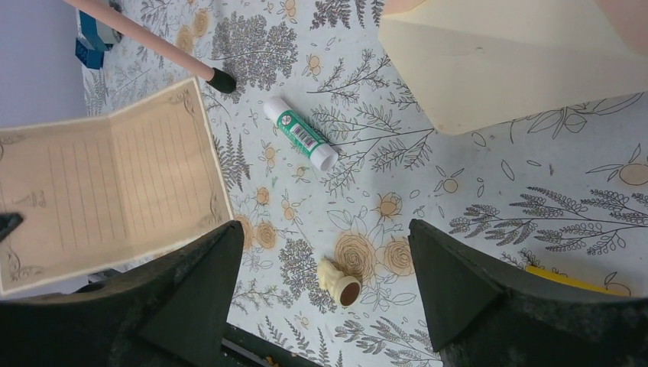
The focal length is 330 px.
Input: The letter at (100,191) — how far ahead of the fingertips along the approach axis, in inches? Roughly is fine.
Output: 6 in
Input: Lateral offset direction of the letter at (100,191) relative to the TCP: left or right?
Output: left
